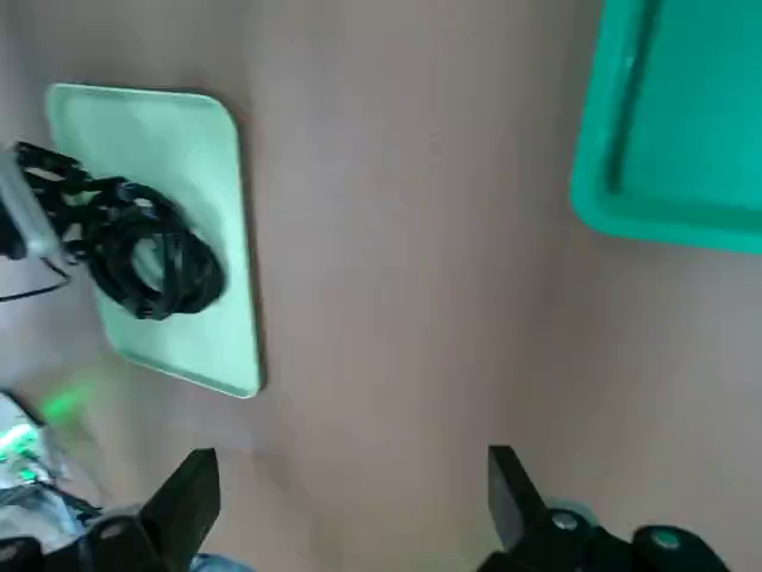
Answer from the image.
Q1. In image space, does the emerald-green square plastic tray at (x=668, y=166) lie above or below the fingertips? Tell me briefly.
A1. The emerald-green square plastic tray at (x=668, y=166) appears above the fingertips in the image.

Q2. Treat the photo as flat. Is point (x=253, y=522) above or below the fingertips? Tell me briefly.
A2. Point (x=253, y=522) appears below the fingertips in the photo.

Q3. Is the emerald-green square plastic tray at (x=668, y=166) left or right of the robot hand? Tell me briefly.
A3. Right, no doubt.

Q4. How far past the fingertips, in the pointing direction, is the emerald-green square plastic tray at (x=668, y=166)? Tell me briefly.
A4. 202 mm.

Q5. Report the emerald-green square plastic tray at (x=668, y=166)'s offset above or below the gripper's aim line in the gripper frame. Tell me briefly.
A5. You'd move 123 mm up.

